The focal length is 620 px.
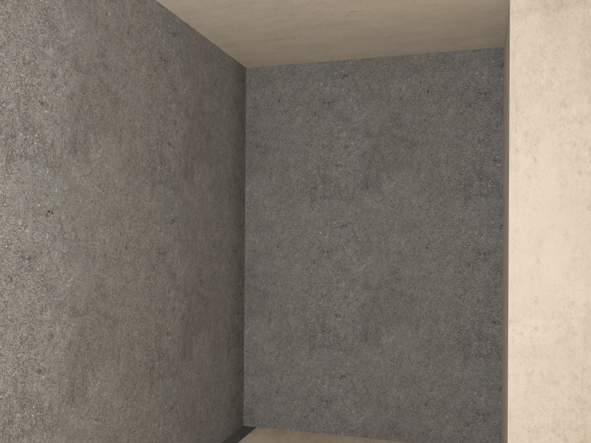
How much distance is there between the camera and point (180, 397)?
11.1ft

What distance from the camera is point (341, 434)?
409 cm

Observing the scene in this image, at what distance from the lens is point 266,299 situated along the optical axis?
4.27m

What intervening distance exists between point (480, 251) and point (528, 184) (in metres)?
0.90

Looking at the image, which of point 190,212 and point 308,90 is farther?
point 308,90

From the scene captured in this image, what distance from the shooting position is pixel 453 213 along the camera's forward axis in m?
3.94

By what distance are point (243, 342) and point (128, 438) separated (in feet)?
4.92

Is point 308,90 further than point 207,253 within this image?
Yes

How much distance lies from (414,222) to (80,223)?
2.21 m

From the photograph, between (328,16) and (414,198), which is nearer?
(328,16)

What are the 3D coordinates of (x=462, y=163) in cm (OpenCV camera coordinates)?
(105, -36, 394)

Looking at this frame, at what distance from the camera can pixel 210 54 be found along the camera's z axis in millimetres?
3785

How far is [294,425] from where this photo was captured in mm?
4185

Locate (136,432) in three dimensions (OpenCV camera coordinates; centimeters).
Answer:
(-76, 101, 293)

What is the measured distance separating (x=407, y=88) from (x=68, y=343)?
2.65m

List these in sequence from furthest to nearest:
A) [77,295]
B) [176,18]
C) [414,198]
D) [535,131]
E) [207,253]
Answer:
1. [414,198]
2. [207,253]
3. [176,18]
4. [535,131]
5. [77,295]

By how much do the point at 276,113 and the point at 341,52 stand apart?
61 cm

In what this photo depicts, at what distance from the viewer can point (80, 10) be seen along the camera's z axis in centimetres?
255

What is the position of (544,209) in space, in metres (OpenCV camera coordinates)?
(1.21, -0.06, 3.04)

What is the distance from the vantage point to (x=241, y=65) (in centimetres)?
428

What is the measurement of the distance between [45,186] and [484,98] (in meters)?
2.72

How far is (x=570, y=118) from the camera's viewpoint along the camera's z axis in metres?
3.03

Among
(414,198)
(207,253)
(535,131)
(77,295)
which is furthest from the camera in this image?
(414,198)
